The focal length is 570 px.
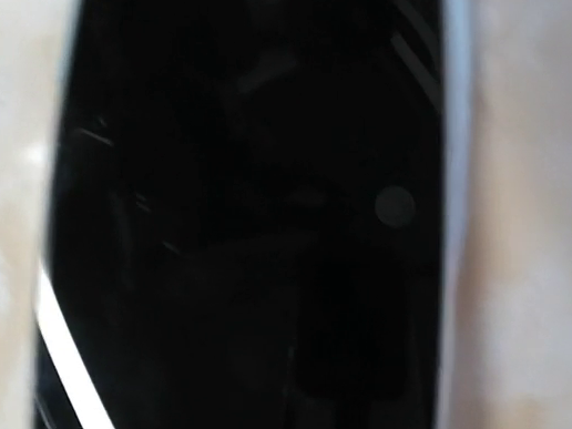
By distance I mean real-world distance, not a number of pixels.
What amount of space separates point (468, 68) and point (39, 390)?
0.369 ft

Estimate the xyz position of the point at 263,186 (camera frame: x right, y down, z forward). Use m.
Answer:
(-0.004, -0.005, 0.109)

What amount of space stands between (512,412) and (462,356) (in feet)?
0.049

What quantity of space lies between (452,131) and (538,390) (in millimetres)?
53

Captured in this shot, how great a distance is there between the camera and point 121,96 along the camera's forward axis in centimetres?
11.7

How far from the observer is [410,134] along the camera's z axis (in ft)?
0.351

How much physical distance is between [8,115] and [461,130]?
99mm

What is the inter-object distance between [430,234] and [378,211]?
0.011 m

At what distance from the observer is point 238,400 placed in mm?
107

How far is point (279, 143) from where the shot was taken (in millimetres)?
110

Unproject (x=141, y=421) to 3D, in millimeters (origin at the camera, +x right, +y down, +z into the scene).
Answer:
(-30, 42, 109)

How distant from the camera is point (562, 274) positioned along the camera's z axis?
10.1 cm

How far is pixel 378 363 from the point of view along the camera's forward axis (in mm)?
103

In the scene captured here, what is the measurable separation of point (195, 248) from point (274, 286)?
17 mm

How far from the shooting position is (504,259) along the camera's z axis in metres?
0.103

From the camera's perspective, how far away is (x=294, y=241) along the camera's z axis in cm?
10.7

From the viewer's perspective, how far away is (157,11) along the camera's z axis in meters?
0.117

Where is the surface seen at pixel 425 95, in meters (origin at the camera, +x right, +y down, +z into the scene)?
(0.027, -0.023, 0.107)
